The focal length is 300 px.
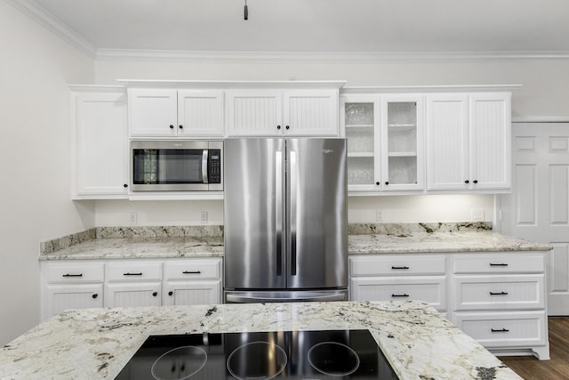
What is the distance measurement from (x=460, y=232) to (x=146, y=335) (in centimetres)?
302

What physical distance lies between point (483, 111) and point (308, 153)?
171cm

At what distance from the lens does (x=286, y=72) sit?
3068 mm

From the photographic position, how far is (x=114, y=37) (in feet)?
8.88

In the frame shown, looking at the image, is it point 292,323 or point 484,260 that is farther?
point 484,260

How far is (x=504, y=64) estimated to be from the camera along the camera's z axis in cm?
311

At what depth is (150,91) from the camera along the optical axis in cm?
253

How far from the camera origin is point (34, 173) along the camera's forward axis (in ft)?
7.22

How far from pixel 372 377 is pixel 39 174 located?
2.62 m

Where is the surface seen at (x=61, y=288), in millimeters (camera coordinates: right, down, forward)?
(-1701, 754, 2271)

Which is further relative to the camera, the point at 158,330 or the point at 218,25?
the point at 218,25

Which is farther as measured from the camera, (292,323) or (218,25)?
(218,25)

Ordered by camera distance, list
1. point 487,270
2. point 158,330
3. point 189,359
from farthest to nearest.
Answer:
point 487,270, point 158,330, point 189,359

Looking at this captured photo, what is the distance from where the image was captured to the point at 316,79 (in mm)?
3074

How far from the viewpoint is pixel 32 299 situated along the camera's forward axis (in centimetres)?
219

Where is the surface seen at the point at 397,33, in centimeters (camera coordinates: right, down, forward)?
(101, -140, 266)

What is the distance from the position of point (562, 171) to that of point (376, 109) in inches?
85.0

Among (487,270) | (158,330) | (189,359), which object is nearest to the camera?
(189,359)

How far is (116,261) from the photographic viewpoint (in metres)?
2.30

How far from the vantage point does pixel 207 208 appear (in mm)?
2998

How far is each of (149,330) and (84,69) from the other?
9.06 feet

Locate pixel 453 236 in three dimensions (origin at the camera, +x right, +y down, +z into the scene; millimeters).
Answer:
(1622, 443, 2848)

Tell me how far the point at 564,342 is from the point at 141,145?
4126 mm
